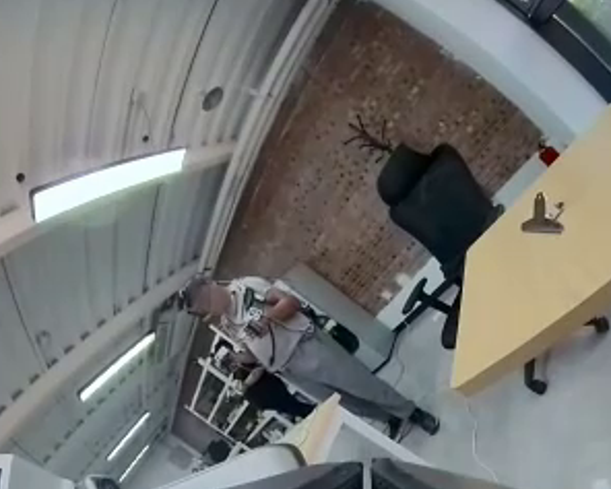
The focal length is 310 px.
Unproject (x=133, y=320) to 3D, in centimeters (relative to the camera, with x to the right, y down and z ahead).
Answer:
(-217.9, 87.0, 371.5)

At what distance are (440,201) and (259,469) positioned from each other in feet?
4.912

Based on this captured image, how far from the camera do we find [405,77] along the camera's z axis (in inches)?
104.61

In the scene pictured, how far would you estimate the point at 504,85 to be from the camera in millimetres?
1890

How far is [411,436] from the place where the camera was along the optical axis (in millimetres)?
1666

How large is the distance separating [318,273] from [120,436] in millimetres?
4673

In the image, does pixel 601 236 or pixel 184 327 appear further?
pixel 184 327

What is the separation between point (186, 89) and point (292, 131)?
113.6cm

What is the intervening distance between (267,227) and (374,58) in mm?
2187

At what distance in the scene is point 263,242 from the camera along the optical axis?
13.171ft

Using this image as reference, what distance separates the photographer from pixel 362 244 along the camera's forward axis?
3432 mm

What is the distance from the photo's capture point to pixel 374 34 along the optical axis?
264.4cm

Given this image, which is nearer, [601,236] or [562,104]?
[601,236]

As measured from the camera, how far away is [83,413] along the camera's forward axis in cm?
374.7

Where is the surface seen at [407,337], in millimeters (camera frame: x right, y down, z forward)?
(1108, 1005, 3180)

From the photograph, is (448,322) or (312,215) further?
(312,215)

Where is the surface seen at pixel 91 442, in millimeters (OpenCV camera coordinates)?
(-3738, 3045, 4215)

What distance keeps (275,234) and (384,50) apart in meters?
2.296

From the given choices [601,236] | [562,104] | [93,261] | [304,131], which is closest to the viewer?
[601,236]

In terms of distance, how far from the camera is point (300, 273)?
3648mm

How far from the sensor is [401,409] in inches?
63.70

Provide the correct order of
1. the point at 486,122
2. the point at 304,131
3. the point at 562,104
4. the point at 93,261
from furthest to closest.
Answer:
1. the point at 304,131
2. the point at 93,261
3. the point at 486,122
4. the point at 562,104

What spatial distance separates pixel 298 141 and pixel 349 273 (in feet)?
5.138
